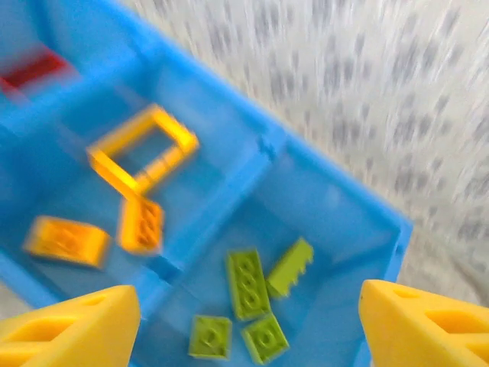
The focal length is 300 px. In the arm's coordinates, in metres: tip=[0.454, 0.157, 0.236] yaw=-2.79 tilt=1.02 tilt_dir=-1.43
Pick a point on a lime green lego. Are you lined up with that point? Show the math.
Lime green lego: pixel (245, 273)
Where the gripper would land if lowered straight down: (173, 342)
Error right in the image ≈ 0.061 m
Error up in the image ≈ 0.060 m
Image right, in the arm's axes = (cos(yaw), sin(yaw)) = (cos(-2.79), sin(-2.79)) = (-0.939, -0.344)
Image up, in the arm's axes = (-sin(yaw), cos(yaw)) = (0.344, -0.939)
Move = error right × image right + error up × image up = 0.061 × (-0.939, -0.344) + 0.060 × (0.344, -0.939) = (-0.037, -0.077) m
Target = tip + move = (0.454, 0.157) + (-0.037, -0.077) = (0.417, 0.080) m
Length of the move = √((-0.037)² + (-0.077)²) = 0.085 m
Lined up (within 0.02 m)? 0.085 ≥ 0.02, so no
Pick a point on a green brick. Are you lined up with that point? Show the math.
Green brick: pixel (265, 340)
Where the gripper would land if lowered straight down: (173, 342)
Error right in the image ≈ 0.081 m
Error up in the image ≈ 0.000 m
Image right, in the arm's axes = (cos(yaw), sin(yaw)) = (cos(-2.79), sin(-2.79)) = (-0.939, -0.344)
Image up, in the arm's axes = (-sin(yaw), cos(yaw)) = (0.344, -0.939)
Move = error right × image right + error up × image up = 0.081 × (-0.939, -0.344) + 0.000 × (0.344, -0.939) = (-0.076, -0.028) m
Target = tip + move = (0.454, 0.157) + (-0.076, -0.028) = (0.378, 0.129) m
Length of the move = √((-0.076)² + (-0.028)²) = 0.081 m
Lined up (within 0.02 m)? 0.081 ≥ 0.02, so no
